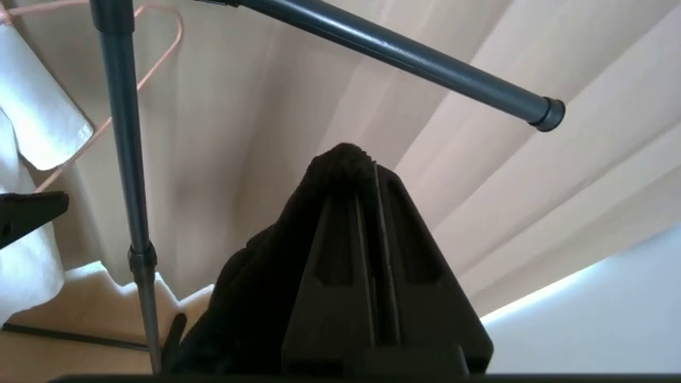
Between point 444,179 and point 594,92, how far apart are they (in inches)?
10.62

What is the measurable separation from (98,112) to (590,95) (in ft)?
2.541

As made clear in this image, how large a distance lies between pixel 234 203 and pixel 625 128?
0.751m

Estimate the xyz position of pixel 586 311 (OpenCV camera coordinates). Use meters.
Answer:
(0.608, 0.299, 0.858)

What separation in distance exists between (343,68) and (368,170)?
434 mm

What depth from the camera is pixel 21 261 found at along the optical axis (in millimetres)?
612

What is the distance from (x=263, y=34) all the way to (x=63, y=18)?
0.262 metres

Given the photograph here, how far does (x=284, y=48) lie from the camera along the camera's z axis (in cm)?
49.7

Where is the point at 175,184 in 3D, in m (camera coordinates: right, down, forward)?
(-0.344, -0.014, 0.709)

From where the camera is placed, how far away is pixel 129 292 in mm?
1121

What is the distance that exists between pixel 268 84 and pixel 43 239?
1.618 ft

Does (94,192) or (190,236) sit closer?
(94,192)

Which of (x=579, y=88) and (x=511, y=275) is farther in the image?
(x=511, y=275)

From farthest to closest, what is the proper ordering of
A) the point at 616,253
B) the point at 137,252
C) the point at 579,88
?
the point at 616,253
the point at 579,88
the point at 137,252

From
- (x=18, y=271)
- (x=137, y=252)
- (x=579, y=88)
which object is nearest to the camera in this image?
(x=137, y=252)

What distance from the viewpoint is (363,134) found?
0.605 meters

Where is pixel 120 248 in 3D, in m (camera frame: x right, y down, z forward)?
(-0.610, 0.158, 0.942)

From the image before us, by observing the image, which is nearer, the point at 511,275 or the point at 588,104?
the point at 588,104

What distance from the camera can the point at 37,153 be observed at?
19.55 inches

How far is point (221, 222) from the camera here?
843 mm

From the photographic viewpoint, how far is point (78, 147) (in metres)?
0.513

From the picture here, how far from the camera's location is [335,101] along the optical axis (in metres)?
0.557

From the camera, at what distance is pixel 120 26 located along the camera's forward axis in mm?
211
